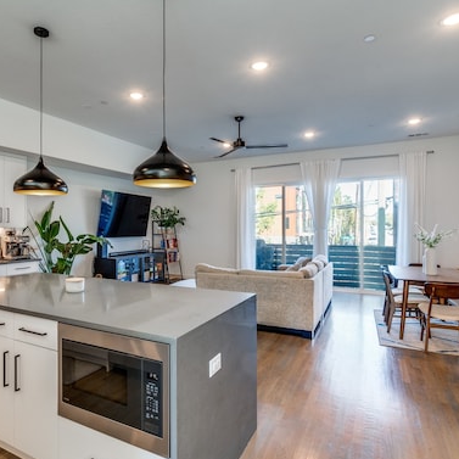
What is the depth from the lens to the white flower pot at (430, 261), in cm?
407.0
